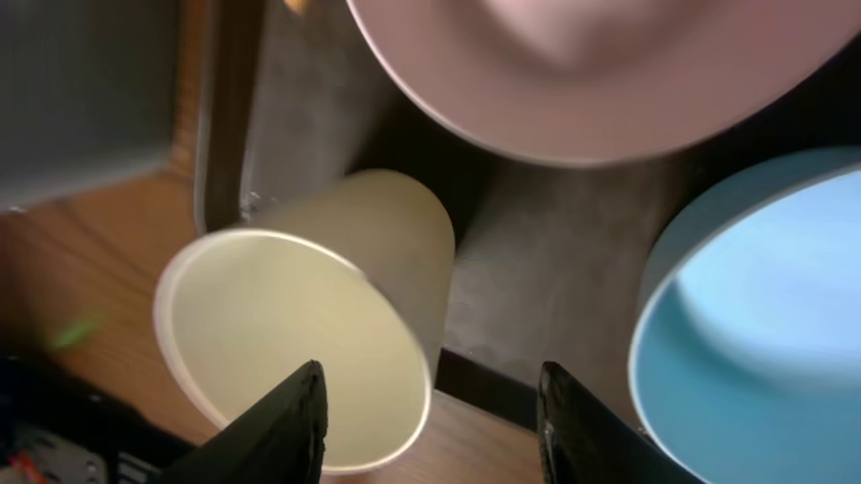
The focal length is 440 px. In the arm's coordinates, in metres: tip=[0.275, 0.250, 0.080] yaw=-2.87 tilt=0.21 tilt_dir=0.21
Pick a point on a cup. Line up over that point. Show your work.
Cup: pixel (237, 313)
Going straight down, the gripper lands at: (434, 371)
Offset right in the image: about -0.063 m
Offset up in the image: about -0.003 m
Image right, in the arm's axes = (cos(yaw), sin(yaw)) = (cos(-2.87), sin(-2.87)) = (-0.963, -0.268)
Image up, in the arm's axes = (-sin(yaw), cos(yaw)) = (0.268, -0.963)
Move = offset right * image right + offset up * image up = -0.063 * (-0.963, -0.268) + (-0.003) * (0.268, -0.963) = (0.060, 0.020) m
Goal = tip + move = (0.275, 0.250) + (0.060, 0.020) = (0.335, 0.270) m
Distance to move = sqrt(0.060^2 + 0.020^2) = 0.063 m
Lined up before the move (within 0.02 m)? 0.063 >= 0.02, so no
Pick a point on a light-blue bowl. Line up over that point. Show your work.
Light-blue bowl: pixel (745, 362)
Going straight down, the gripper lands at: (434, 371)
Offset right in the image: about 0.108 m
Offset up in the image: about -0.040 m (measured in the arm's xy plane; from this camera angle, the point appears above the landing spot)
Image right, in the arm's axes = (cos(yaw), sin(yaw)) = (cos(-2.87), sin(-2.87)) = (-0.963, -0.268)
Image up, in the arm's axes = (-sin(yaw), cos(yaw)) = (0.268, -0.963)
Move = offset right * image right + offset up * image up = 0.108 * (-0.963, -0.268) + (-0.040) * (0.268, -0.963) = (-0.115, 0.010) m
Goal = tip + move = (0.275, 0.250) + (-0.115, 0.010) = (0.160, 0.260) m
Distance to move = sqrt((-0.115)^2 + 0.010^2) = 0.115 m
Lined up before the move (within 0.02 m)? 0.115 >= 0.02, so no
